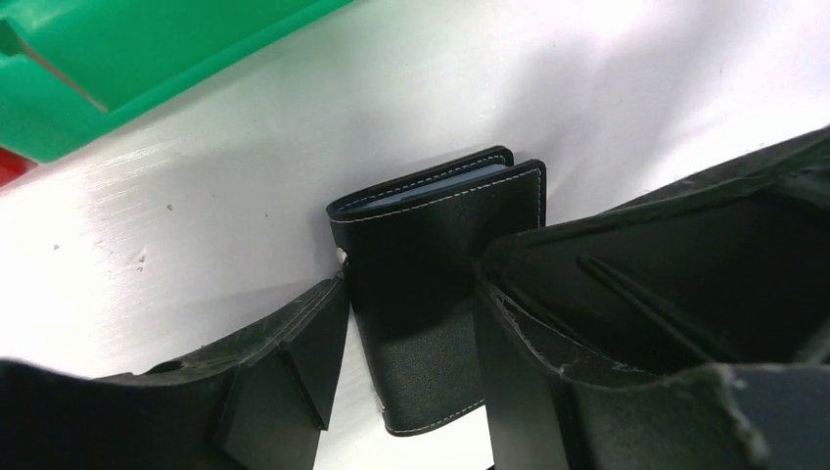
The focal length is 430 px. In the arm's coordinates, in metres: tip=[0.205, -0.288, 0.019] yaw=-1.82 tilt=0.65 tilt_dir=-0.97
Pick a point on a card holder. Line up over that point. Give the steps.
Card holder: at (416, 225)
Spot straight below the gripper: (407, 287)
Gap right in the picture ~ 0.002 m
Gap up in the picture ~ 0.023 m
Picture right, in the arm's axes = (cos(yaw), sin(yaw)) = (cos(-1.82), sin(-1.82)) = (-0.247, -0.969)
Picture up, in the arm's axes = (-sin(yaw), cos(yaw)) = (0.969, -0.247)
Move = gap right * picture right + gap up * picture up = 0.002 * (-0.247, -0.969) + 0.023 * (0.969, -0.247) = (0.022, -0.008) m
Goal = tip + move = (0.205, -0.288) + (0.022, -0.008) = (0.227, -0.296) m
Length of the move = sqrt(0.022**2 + (-0.008)**2) = 0.023 m
Lined up to begin with (within 0.02 m)? 0.023 >= 0.02, so no
